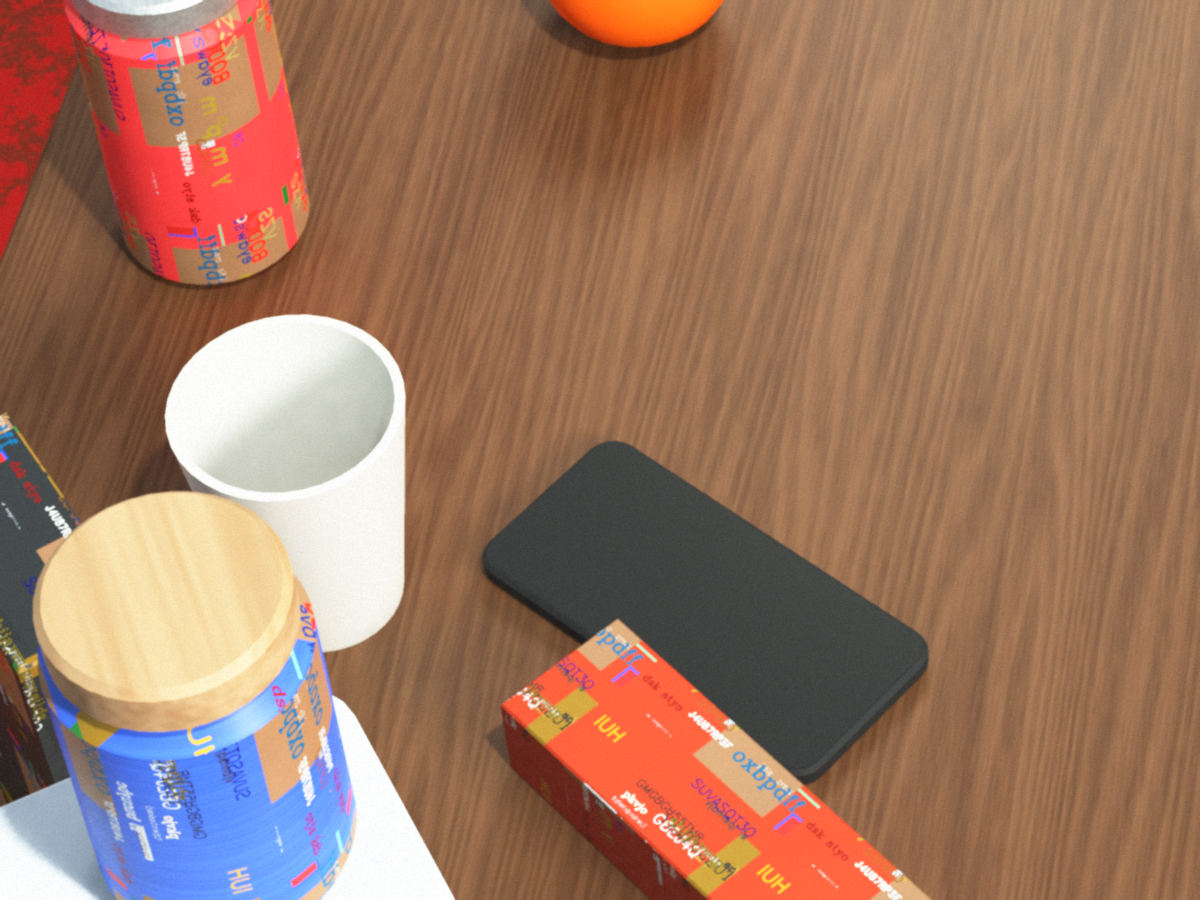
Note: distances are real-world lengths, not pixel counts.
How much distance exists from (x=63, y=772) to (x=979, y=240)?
0.434 metres

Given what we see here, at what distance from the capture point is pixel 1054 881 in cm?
118.8

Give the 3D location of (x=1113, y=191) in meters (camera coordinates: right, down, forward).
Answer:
(0.181, -0.091, 1.365)

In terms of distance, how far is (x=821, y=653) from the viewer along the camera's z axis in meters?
1.238

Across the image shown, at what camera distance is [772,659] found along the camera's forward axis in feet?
4.063

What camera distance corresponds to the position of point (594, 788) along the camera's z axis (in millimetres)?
1180

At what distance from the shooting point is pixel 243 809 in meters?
0.841

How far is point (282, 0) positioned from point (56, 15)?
0.918 metres

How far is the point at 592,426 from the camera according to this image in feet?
4.316

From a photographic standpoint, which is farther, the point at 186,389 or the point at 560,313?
the point at 560,313

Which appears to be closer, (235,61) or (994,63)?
(235,61)

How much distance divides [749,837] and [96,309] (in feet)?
1.128

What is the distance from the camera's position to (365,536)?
3.996ft

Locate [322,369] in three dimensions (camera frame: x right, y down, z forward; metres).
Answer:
(-0.089, -0.026, 1.242)

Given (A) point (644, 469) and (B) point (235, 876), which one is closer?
(B) point (235, 876)

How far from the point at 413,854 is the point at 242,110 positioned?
46.7 cm

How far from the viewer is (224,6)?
127.4 cm

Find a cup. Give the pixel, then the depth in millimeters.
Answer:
(302,436), 1264 millimeters
